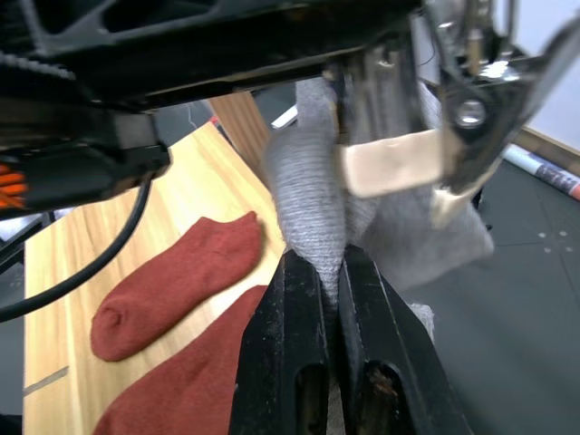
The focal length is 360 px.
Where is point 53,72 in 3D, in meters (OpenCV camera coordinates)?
(-0.045, -0.027, 0.066)

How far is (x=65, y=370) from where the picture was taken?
0.321 metres

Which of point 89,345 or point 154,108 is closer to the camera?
point 154,108

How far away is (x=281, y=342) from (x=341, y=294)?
1.9 centimetres

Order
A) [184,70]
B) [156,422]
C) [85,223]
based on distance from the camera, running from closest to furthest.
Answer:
[184,70]
[156,422]
[85,223]

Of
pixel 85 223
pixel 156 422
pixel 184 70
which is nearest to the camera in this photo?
pixel 184 70

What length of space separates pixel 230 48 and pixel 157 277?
0.312 m

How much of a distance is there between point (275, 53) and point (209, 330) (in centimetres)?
26.4

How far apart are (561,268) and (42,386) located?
1.005 meters

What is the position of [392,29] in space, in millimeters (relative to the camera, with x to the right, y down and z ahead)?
(21, -39, 73)

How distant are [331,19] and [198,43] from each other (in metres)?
0.026

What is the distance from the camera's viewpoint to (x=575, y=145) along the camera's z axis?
2.904 feet

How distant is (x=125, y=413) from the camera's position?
0.891ft

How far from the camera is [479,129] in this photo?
79 millimetres

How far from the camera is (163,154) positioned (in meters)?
0.090

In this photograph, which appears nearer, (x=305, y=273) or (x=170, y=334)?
(x=305, y=273)

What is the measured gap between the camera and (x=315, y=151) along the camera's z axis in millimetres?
90

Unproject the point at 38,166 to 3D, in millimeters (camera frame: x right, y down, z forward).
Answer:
(-52, -10, 72)

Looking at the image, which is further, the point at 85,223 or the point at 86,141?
the point at 85,223

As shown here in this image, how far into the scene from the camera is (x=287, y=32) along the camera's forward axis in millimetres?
68

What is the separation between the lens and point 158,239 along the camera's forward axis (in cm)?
38.5

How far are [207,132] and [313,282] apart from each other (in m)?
0.449

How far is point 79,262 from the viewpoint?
40.5 cm
